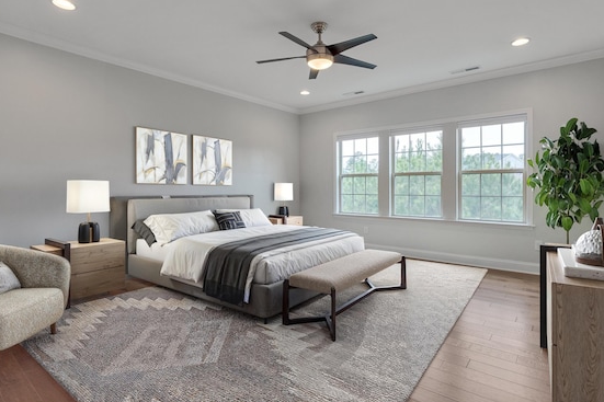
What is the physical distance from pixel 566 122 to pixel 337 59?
3.29 m

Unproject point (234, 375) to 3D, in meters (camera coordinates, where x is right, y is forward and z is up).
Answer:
(-0.43, 2.13, -1.11)

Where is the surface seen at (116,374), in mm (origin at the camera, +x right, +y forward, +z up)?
(-1177, 2136, -1101)

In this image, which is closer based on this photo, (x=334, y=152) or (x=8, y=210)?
(x=8, y=210)

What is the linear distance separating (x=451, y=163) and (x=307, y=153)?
292 centimetres

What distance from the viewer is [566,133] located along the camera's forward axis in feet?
12.6

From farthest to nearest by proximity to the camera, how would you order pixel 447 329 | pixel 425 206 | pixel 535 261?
pixel 425 206 > pixel 535 261 > pixel 447 329

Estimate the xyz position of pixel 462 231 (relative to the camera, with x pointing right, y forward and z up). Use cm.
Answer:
(251, 512, -48)

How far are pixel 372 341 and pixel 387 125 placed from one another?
4214 mm

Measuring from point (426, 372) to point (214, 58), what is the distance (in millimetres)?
4136

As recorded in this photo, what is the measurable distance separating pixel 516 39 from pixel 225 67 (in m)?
3.63

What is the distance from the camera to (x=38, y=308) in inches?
94.4

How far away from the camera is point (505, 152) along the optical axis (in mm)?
4789

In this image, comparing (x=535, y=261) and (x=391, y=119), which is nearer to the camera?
(x=535, y=261)

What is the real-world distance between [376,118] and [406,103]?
59cm

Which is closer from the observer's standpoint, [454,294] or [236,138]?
[454,294]

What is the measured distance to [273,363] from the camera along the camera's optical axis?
2264 mm

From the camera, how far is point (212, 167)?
5.42 meters

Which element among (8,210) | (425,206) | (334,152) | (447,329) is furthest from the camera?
(334,152)

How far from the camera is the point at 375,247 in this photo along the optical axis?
19.9ft

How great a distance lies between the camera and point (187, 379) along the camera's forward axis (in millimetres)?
2082

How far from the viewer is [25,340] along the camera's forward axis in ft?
8.32

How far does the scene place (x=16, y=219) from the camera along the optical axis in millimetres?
3566
